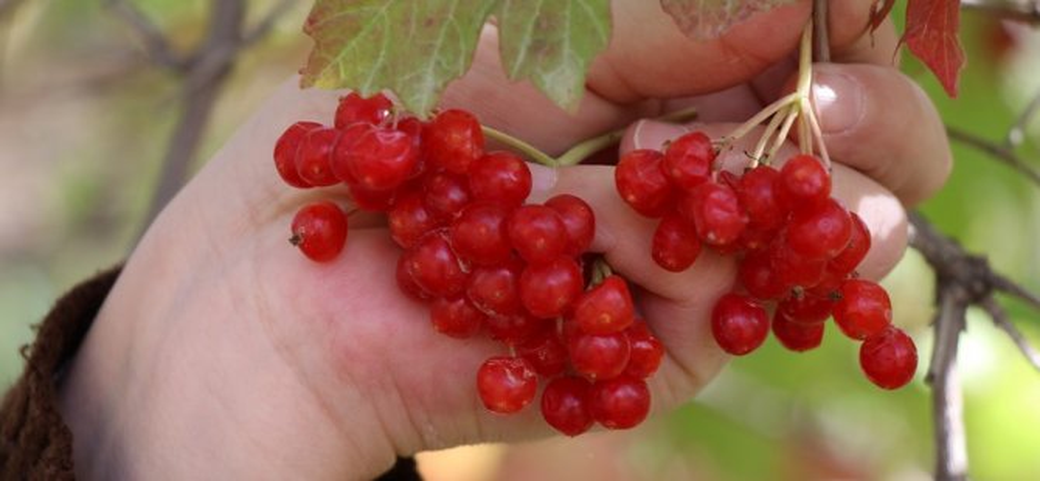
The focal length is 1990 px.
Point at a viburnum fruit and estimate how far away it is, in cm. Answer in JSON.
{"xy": [492, 255], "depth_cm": 29.7}
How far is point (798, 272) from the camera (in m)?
0.295
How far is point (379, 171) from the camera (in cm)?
29.4
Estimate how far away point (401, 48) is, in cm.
28.2
